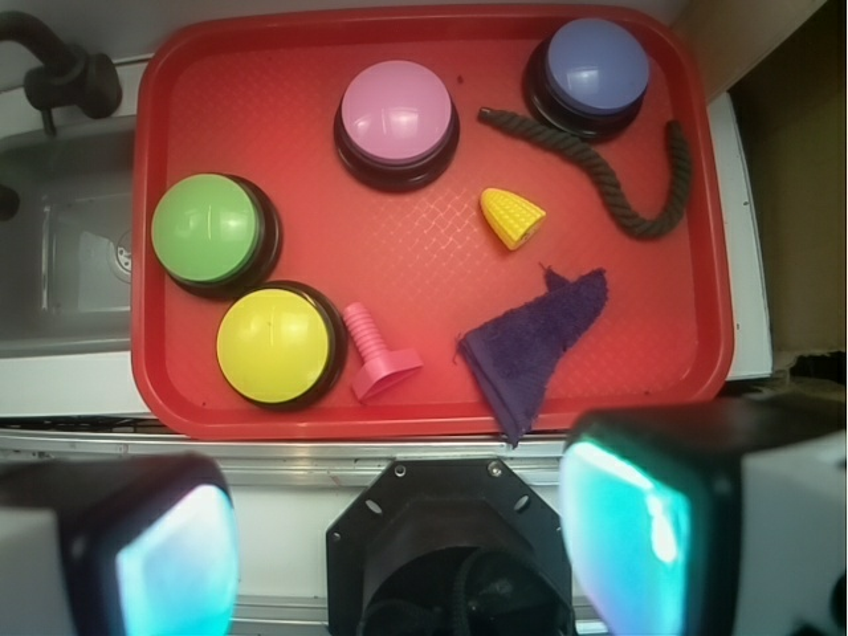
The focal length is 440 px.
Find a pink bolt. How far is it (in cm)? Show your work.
Pixel: (378, 357)
Endpoints: (343, 310), (392, 384)
Size in the image = √((392 − 343)² + (384 − 310)²) = 89 px
True size ≈ 5.8 cm
Depth = focal length × true size ÷ size in the image = 440 × 5.8 ÷ 89 = 28.7 cm
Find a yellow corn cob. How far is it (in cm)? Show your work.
Pixel: (513, 216)
Endpoints: (485, 189), (530, 234)
Size in the image = √((530 − 485)² + (234 − 189)²) = 64 px
True size ≈ 4.2 cm
Depth = focal length × true size ÷ size in the image = 440 × 4.2 ÷ 64 = 28.9 cm
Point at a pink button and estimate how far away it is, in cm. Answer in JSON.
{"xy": [394, 117], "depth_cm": 27.0}
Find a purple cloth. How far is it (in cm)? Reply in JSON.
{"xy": [537, 346], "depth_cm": 28.1}
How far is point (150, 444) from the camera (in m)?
0.296
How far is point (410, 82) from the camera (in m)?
0.273
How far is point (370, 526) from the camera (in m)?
0.277
